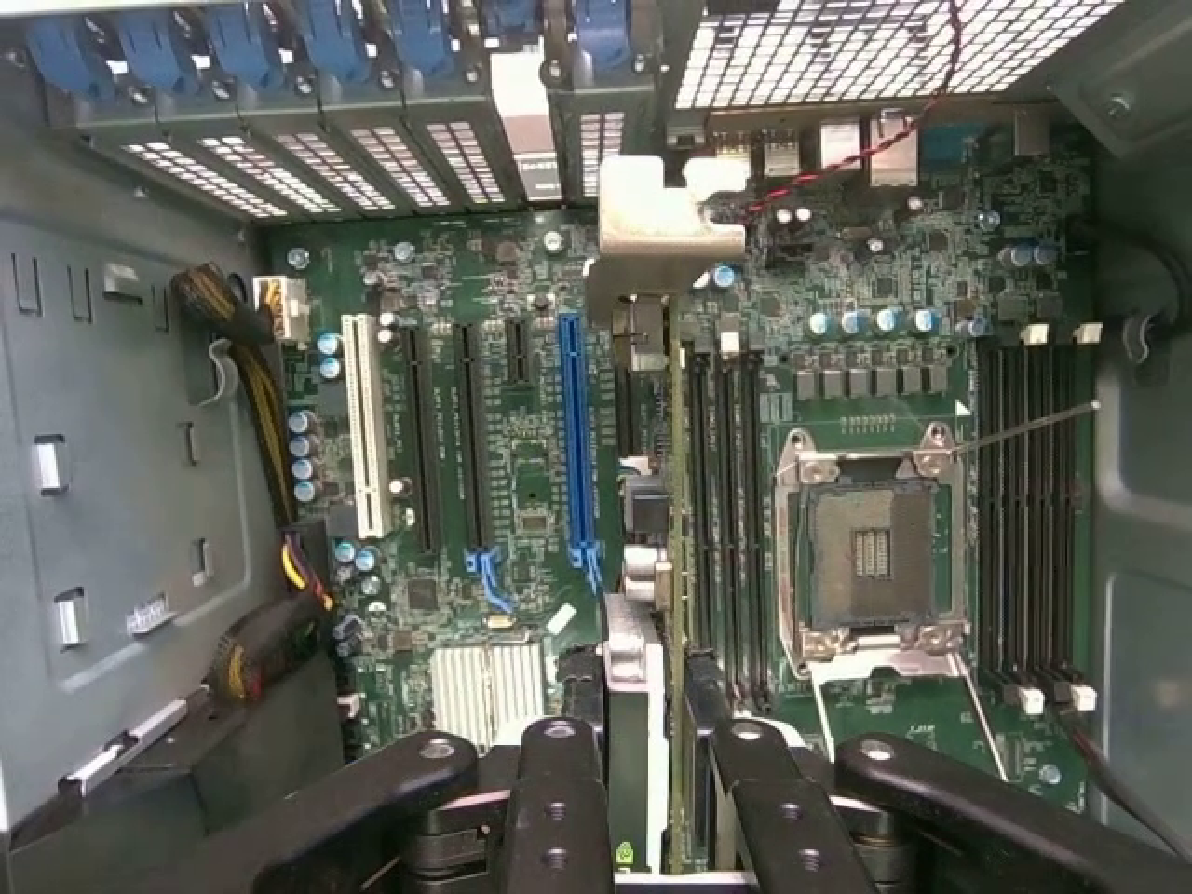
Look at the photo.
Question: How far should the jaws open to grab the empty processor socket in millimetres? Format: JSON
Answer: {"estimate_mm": 77}

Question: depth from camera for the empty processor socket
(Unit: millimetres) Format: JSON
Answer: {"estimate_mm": 294}

